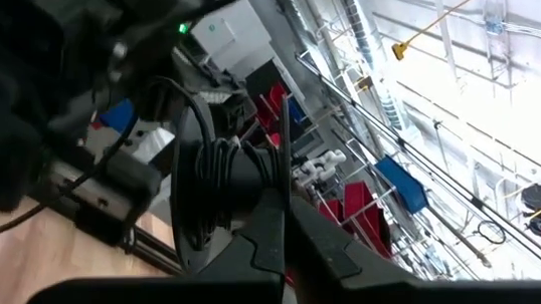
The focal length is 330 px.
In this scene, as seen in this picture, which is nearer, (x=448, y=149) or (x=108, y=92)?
(x=108, y=92)

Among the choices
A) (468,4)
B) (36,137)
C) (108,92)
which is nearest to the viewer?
(36,137)

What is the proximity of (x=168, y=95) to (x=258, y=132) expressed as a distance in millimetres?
4402

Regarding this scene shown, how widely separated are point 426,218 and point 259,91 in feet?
9.669

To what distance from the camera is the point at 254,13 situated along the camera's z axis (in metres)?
4.785

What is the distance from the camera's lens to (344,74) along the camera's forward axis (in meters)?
5.161

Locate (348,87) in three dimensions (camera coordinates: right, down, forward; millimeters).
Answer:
(1227, -1020, 5224)

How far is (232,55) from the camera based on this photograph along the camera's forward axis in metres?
4.922

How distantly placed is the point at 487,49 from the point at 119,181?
144.85 inches

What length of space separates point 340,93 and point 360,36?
3.577 ft

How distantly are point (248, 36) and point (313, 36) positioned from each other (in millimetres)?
1011

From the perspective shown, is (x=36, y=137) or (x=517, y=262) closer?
(x=36, y=137)

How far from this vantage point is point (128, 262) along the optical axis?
27.38 inches

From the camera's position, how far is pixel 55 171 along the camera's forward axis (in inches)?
6.82

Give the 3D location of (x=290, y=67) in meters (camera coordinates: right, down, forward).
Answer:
(0.312, -1.379, 5.337)

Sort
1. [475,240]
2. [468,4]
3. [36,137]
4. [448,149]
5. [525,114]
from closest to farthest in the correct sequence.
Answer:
[36,137]
[468,4]
[525,114]
[475,240]
[448,149]

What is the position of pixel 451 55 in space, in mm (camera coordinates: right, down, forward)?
(1913, -1026, 3534)

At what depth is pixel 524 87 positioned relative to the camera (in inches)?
118.10

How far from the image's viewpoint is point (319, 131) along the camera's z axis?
5.435 meters

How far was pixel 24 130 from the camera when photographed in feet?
0.484

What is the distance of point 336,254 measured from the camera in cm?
6.7

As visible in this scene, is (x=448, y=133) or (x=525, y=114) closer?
(x=525, y=114)

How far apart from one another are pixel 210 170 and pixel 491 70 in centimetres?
385.5
